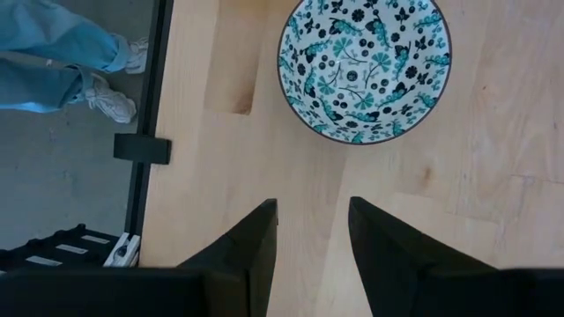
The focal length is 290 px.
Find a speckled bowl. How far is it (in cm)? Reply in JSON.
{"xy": [366, 67], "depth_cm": 24.3}
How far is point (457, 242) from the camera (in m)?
0.253
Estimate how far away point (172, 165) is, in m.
0.283
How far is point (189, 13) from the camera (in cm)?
26.8
